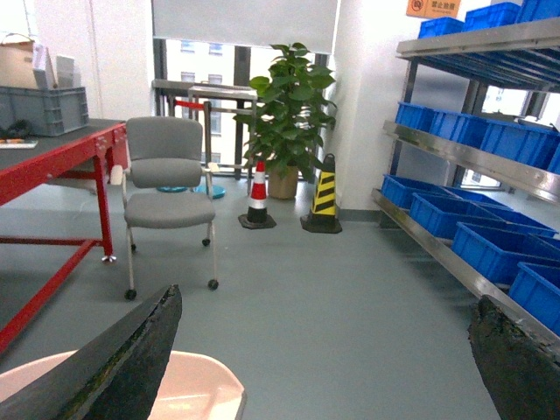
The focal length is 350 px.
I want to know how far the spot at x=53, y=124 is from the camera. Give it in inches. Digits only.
69.8
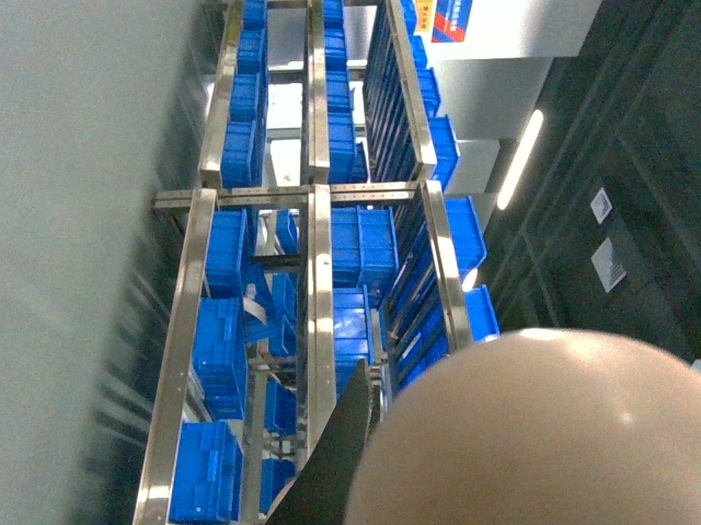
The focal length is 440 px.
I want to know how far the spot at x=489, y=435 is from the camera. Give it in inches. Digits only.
2.7
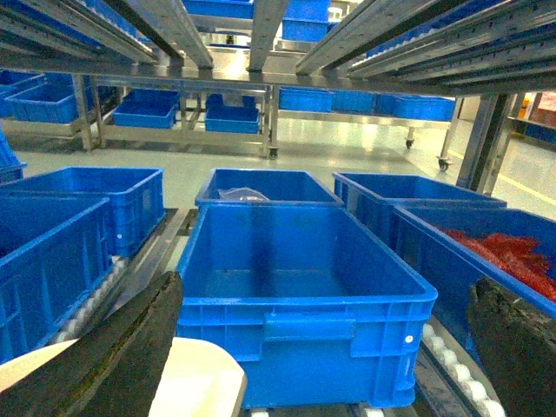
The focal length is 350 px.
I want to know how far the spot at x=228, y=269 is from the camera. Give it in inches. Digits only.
32.6
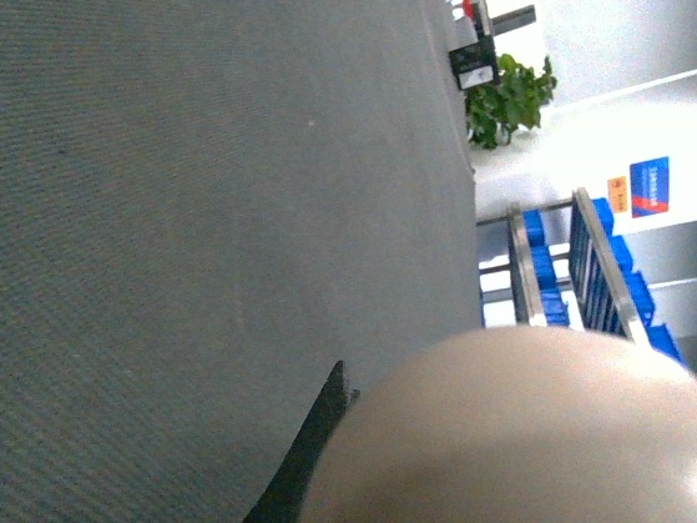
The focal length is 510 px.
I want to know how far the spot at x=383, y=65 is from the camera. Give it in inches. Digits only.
23.8
